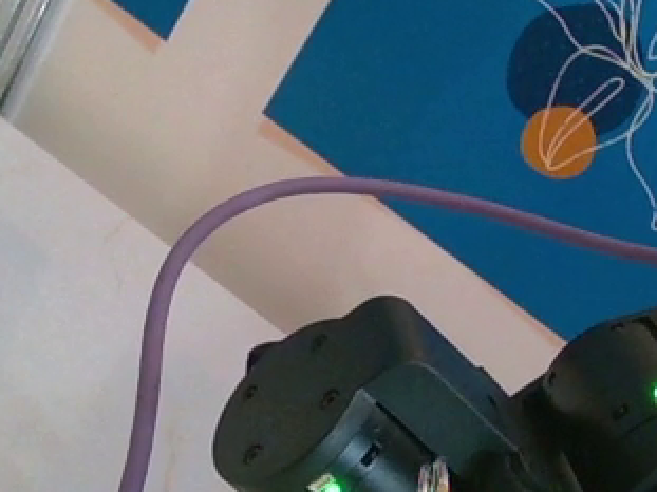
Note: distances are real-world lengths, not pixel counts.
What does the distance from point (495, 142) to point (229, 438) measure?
504mm

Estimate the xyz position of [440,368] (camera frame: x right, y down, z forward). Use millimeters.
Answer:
(30, 33, 221)

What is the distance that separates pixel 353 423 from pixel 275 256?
0.571 meters

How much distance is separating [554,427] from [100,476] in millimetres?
294

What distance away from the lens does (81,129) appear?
32.43 inches

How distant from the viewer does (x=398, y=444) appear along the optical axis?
0.220m

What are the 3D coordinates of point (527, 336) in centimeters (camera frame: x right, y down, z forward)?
(17.5, 8.0, 71.7)

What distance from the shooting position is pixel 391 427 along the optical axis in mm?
220

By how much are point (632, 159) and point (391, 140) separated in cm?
20.4

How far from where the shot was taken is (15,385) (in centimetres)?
49.6

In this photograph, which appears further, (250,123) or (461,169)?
(250,123)

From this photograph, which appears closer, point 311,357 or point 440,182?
point 311,357

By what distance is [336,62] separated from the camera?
0.730 m

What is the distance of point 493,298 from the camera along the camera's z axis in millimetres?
721

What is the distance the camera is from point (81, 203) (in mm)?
717

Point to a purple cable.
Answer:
(366, 186)

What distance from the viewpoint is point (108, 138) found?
0.815 meters

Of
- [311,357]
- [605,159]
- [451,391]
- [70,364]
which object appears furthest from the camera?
[605,159]
